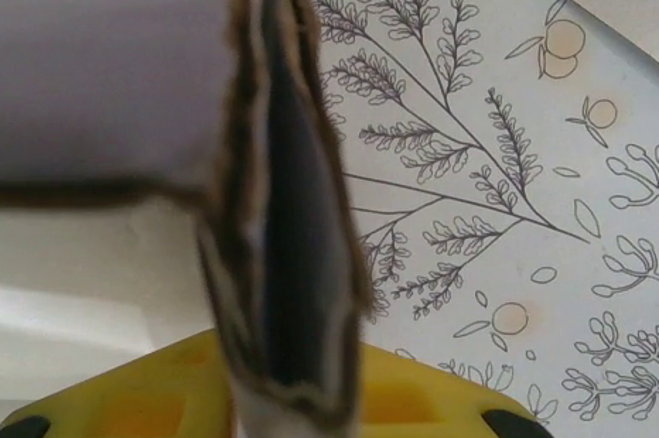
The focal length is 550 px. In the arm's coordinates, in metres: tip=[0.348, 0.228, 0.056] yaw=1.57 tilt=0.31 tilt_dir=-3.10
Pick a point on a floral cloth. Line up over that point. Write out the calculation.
Floral cloth: at (525, 154)
Where the gripper would land: (263, 265)
Error right in the image ≈ 0.063 m
Error up in the image ≈ 0.027 m
Image right, in the arm's axes = (cos(yaw), sin(yaw)) = (cos(1.57), sin(1.57)) = (0.001, 1.000)
Image up, in the arm's axes = (-sin(yaw), cos(yaw)) = (-1.000, 0.001)
Move = error right × image right + error up × image up = 0.063 × (0.001, 1.000) + 0.027 × (-1.000, 0.001) = (-0.027, 0.063) m
New position = tip + move = (0.348, 0.228) + (-0.027, 0.063) = (0.321, 0.291) m
Distance to move = √((-0.027)² + 0.063²) = 0.069 m
Lined up before the move (within 0.02 m)? 0.069 ≥ 0.02, so no
